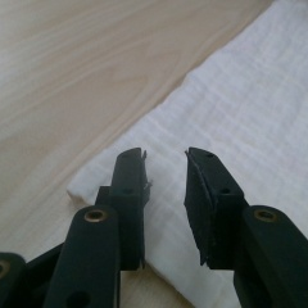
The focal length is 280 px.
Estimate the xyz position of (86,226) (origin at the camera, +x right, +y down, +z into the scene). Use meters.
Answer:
(-0.016, 0.017, 0.064)

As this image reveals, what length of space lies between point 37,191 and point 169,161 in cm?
6.6

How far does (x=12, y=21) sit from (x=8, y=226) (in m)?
0.152

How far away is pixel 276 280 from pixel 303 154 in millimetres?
141

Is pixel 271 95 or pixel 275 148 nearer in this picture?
pixel 275 148

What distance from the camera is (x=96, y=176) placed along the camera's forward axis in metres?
0.127

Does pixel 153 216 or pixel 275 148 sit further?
pixel 275 148

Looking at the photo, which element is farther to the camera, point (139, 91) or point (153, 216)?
point (139, 91)

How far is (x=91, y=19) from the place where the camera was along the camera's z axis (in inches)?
8.25

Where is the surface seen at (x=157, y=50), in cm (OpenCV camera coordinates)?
(0.2, -7.5, 20.3)

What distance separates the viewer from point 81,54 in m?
0.186

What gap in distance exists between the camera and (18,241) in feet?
0.379

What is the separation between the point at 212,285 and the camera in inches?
4.06

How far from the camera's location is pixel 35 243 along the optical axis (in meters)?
0.117

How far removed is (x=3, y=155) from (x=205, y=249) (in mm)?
110

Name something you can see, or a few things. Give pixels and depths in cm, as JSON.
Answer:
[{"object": "cloth", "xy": [303, 128], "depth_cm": 18.6}]

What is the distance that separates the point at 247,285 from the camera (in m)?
0.067

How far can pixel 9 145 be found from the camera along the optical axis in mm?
138
